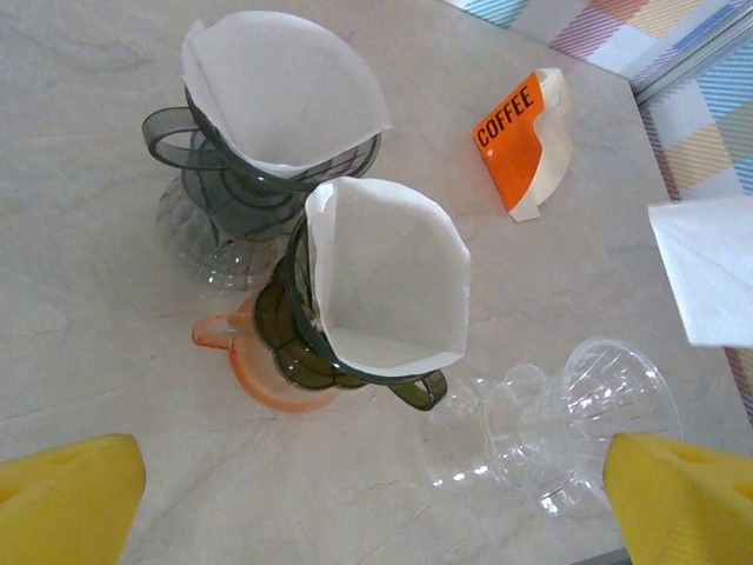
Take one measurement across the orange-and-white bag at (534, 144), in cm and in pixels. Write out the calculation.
Real size ≈ 9.8 cm
Endpoints: (486, 167), (566, 130)
Size in pixels = √((566 − 486)² + (167 − 130)²) = 88 px
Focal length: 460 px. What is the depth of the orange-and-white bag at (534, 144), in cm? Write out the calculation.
Depth = focal length × real size ÷ size in pixels = 460 × 9.8 ÷ 88 = 51.2 cm
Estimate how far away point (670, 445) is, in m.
0.08
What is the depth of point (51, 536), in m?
0.07
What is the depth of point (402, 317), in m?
0.27
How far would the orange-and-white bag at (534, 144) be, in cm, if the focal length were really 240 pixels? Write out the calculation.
Depth = focal length × real size ÷ size in pixels = 240 × 9.8 ÷ 88 = 26.7 cm
